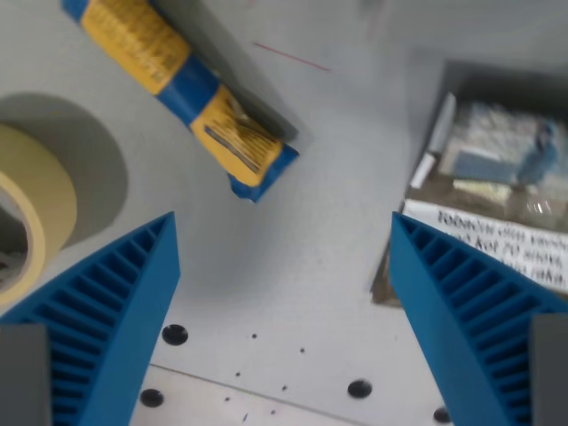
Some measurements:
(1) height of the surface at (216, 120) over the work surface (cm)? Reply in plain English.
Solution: Measured up from the work surface, the surface at (216, 120) is at 3.2 cm.
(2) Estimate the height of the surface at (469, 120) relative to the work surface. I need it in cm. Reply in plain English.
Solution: The surface at (469, 120) is 2.8 cm above the work surface.
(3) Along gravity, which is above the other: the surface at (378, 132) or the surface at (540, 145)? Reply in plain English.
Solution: The one that's higher is the surface at (540, 145).
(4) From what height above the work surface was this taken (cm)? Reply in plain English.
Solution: The lens's height over the work surface is 30.4 cm.
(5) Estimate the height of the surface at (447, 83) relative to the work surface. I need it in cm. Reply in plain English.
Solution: Measured up from the work surface, the surface at (447, 83) is at 0.0 cm.
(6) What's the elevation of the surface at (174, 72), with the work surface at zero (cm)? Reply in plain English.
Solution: Measured up from the work surface, the surface at (174, 72) is at 3.3 cm.
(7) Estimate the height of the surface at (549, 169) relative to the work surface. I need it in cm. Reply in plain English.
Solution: The surface at (549, 169) is 3.1 cm above the work surface.
